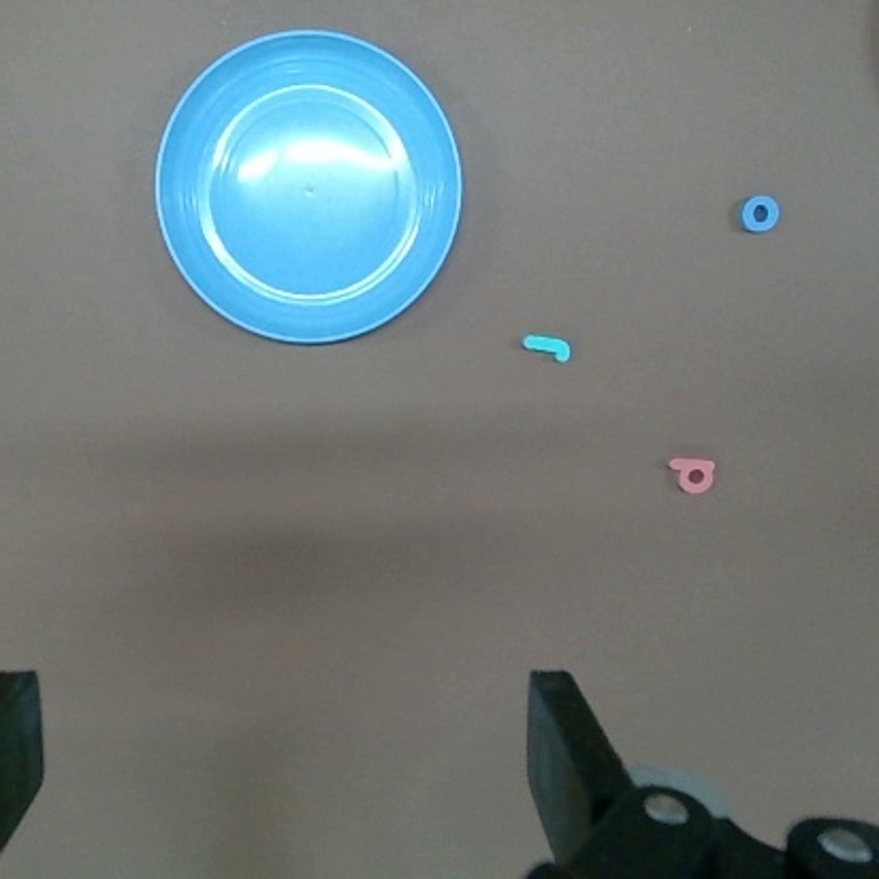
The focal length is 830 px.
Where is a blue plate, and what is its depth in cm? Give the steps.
Location: (306, 158)
Endpoints: (200, 77), (418, 296)
Span in the image = √((418 - 200)² + (296 - 77)²) = 309 px
Actual span ≈ 19.8 cm
Depth = focal length · actual span / span in the image = 830 · 19.8 / 309 = 53.2 cm
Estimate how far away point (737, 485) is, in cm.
59.1
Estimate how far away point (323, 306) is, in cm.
55.8
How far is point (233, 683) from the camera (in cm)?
60.4
